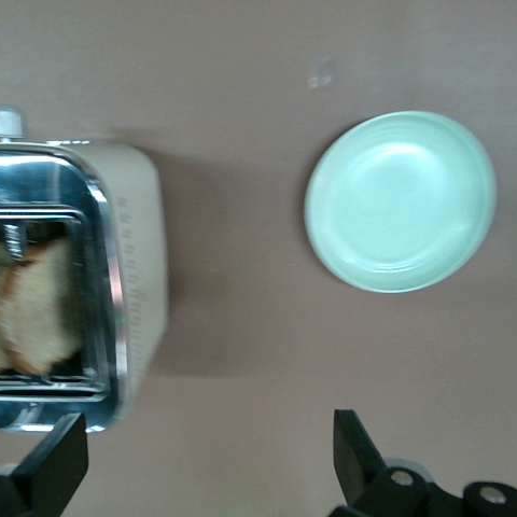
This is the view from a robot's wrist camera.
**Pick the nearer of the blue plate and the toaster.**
toaster

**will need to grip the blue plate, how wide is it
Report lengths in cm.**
20.5

